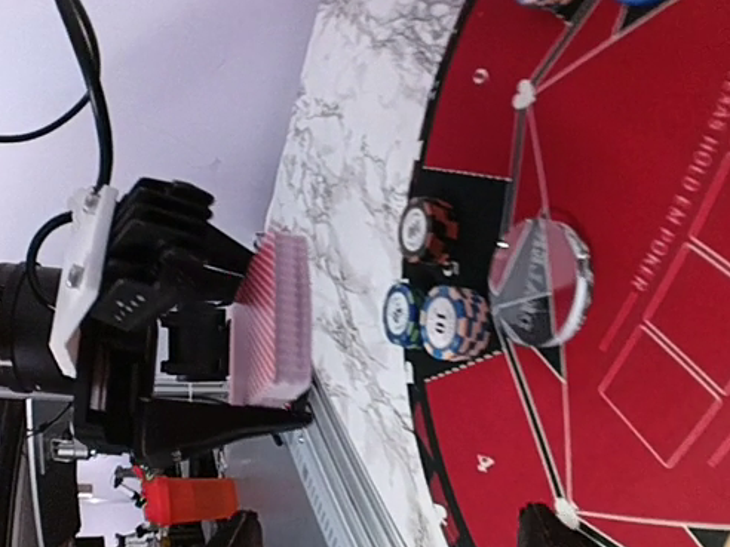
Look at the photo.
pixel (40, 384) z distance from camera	19 centimetres.
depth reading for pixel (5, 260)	63 centimetres.
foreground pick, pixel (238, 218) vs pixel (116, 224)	Pixel (116, 224).
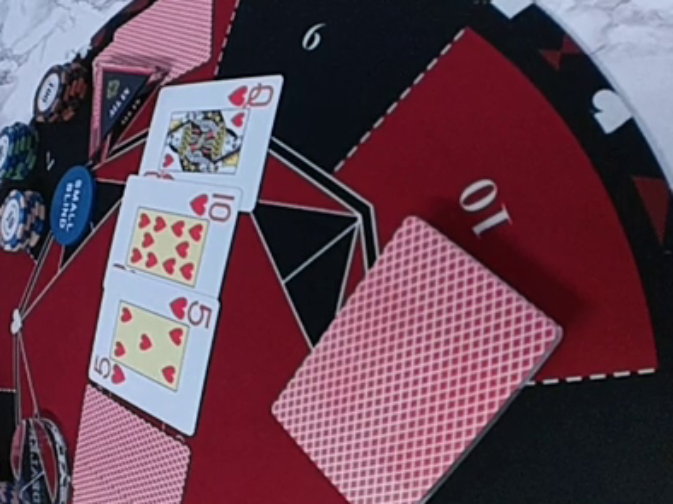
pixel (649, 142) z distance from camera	17 centimetres.
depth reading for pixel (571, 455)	16 centimetres.
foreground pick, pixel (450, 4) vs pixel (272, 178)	Pixel (450, 4).
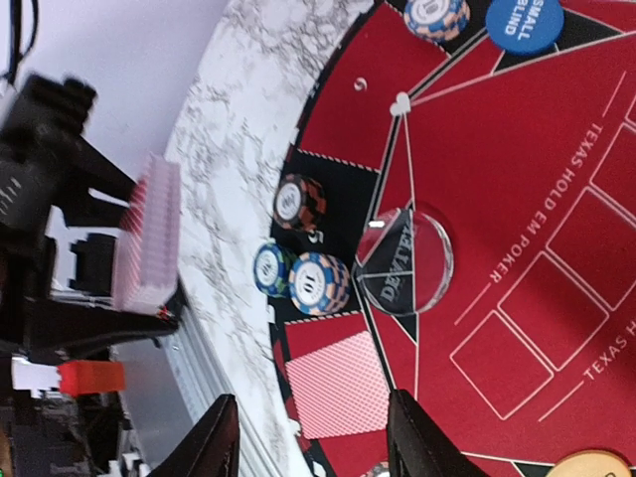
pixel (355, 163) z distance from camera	23 centimetres.
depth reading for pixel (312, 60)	28 centimetres.
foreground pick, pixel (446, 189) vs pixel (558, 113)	Pixel (558, 113).
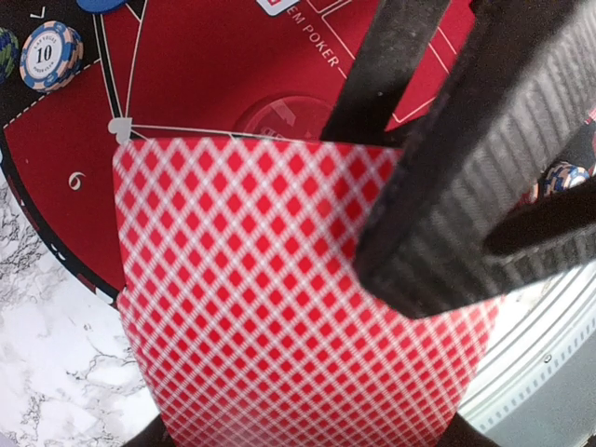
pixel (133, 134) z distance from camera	15 centimetres.
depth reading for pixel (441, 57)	15 centimetres.
